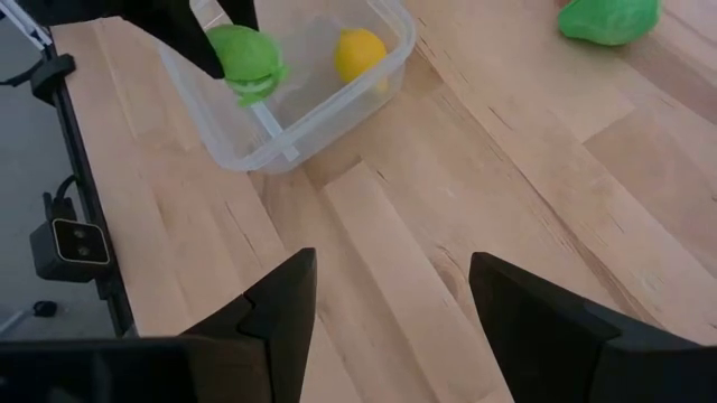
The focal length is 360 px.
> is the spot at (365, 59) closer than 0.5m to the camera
Yes.
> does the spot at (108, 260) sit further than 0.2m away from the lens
Yes.
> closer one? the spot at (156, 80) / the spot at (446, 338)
The nearer one is the spot at (446, 338).
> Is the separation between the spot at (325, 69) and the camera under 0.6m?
Yes.
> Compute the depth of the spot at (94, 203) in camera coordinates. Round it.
About 0.36m from the camera.
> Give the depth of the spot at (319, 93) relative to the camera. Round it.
Looks like 0.33m.
